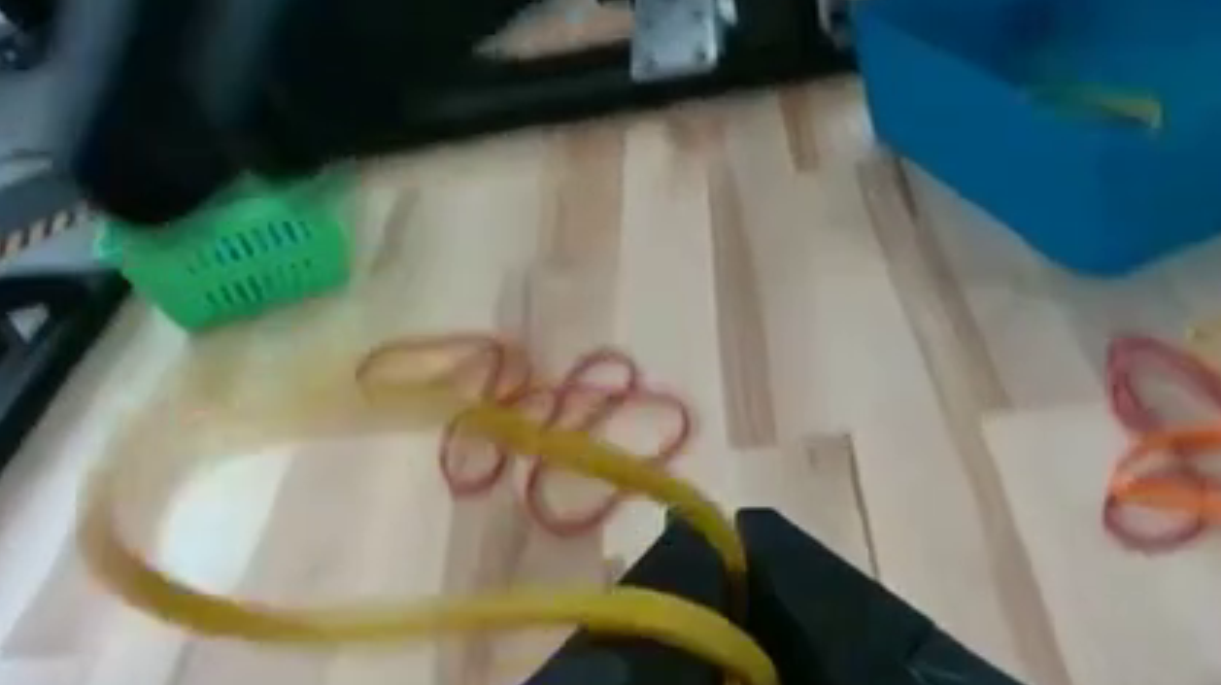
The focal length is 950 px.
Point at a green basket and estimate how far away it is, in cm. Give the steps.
Pixel: (257, 255)
Endpoints: (132, 283), (344, 218)
Apparent size = sqrt((344 - 132)^2 + (283 - 218)^2) = 222 px
Physical size ≈ 10.0 cm
Distance = focal length * physical size / apparent size = 950 * 10.0 / 222 = 42.8 cm
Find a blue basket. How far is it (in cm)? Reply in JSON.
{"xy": [1073, 27], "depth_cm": 47.4}
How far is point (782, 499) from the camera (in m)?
0.316
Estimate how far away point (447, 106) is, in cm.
56.6
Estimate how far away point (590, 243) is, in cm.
45.5
